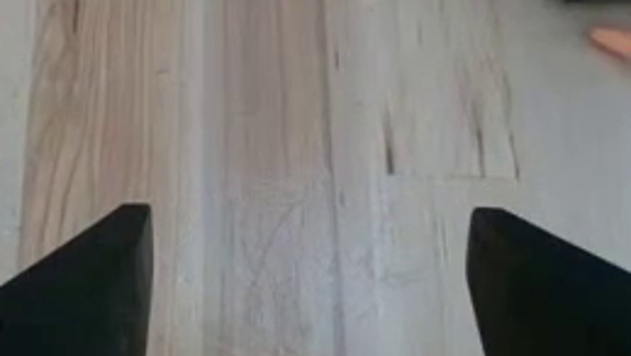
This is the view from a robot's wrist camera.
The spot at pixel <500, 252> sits 9.5 centimeters from the camera.
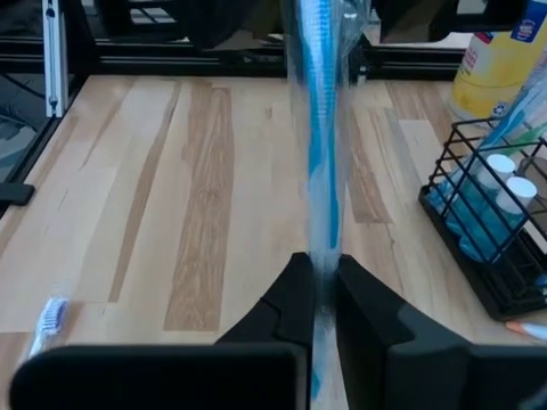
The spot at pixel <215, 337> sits 30.4 centimeters from the camera.
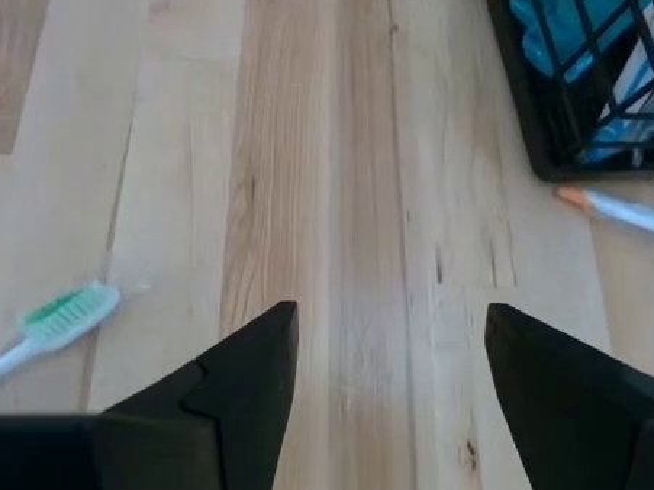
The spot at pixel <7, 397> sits 16.9 centimeters from the camera.
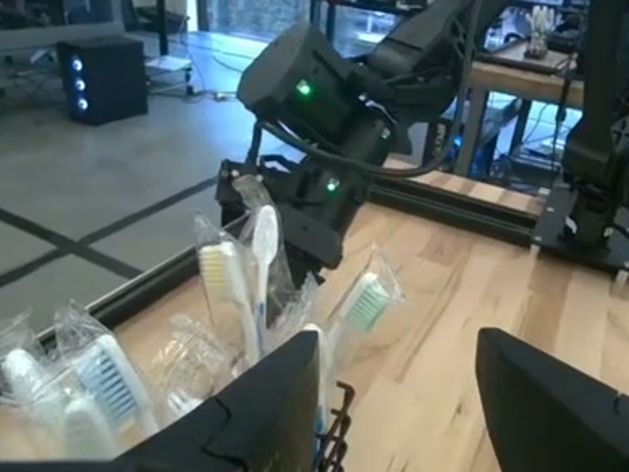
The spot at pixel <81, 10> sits 373.1 centimeters from the camera.
